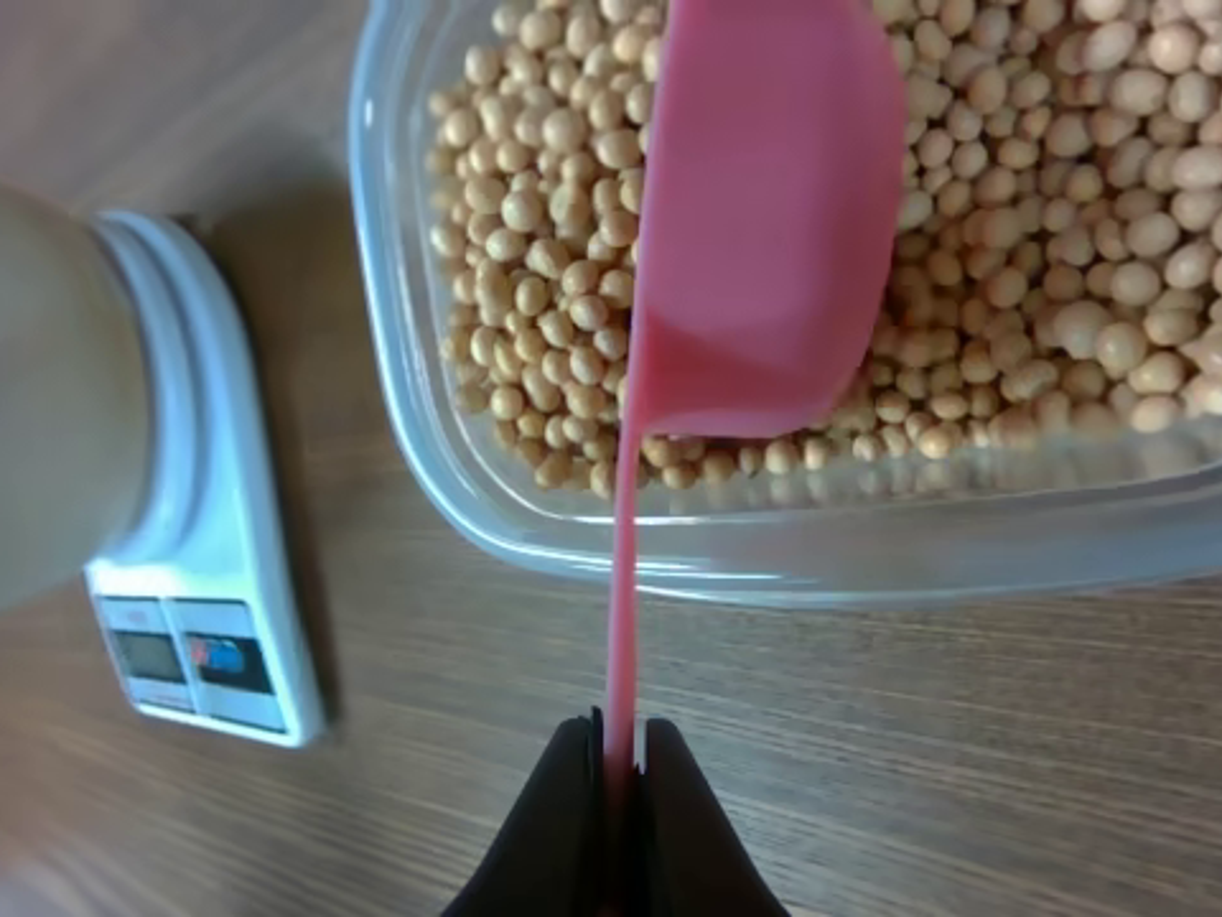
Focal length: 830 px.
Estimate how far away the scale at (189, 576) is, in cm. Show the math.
Physical span ≈ 21.5 cm
Opposite edges: (115, 211), (222, 733)
Span in pixels = √((222 - 115)² + (733 - 211)²) = 533 px
Distance from the camera = focal length × physical span / span in pixels = 830 × 21.5 / 533 = 33.5 cm
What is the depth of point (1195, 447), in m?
0.10
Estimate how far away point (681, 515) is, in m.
0.13
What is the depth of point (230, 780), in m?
0.38
